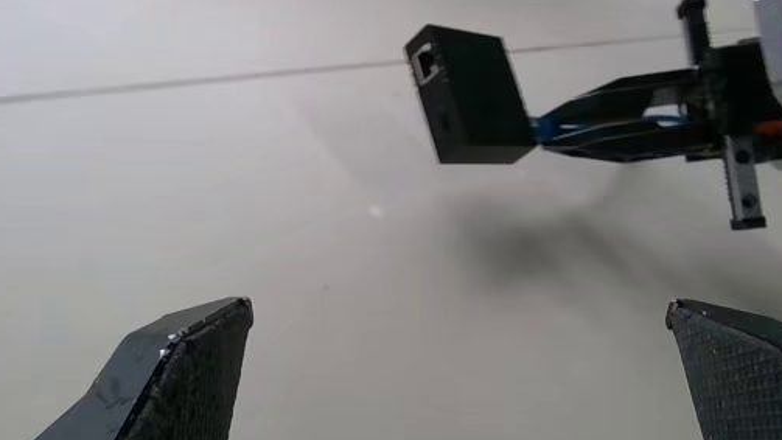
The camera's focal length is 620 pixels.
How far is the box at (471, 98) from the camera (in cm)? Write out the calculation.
Actual size ≈ 5.7 cm
Edge pixels: (449, 28), (492, 164)
Size in pixels = sqrt((492 - 449)^2 + (164 - 28)^2) = 143 px
Distance = focal length * actual size / size in pixels = 620 * 5.7 / 143 = 24.7 cm
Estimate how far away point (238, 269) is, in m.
0.217
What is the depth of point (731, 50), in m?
0.243
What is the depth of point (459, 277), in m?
0.248
